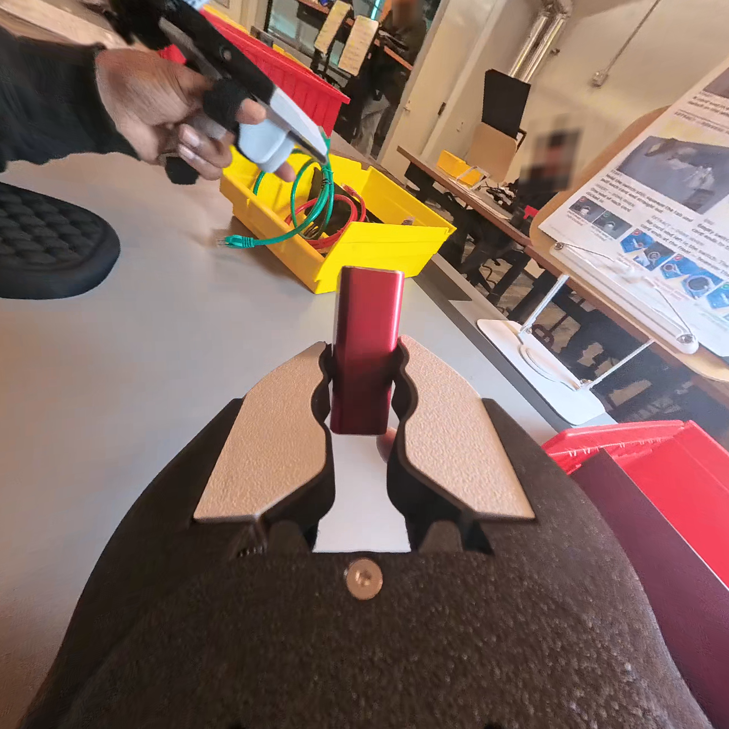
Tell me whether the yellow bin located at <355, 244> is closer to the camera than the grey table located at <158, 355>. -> No.
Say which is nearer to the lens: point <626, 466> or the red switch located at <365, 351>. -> red switch located at <365, 351>
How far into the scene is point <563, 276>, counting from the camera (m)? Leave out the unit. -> 0.470
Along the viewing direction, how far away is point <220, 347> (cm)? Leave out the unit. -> 26.2
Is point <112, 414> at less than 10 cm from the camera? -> No.
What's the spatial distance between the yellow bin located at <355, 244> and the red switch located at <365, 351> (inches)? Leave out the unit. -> 10.5
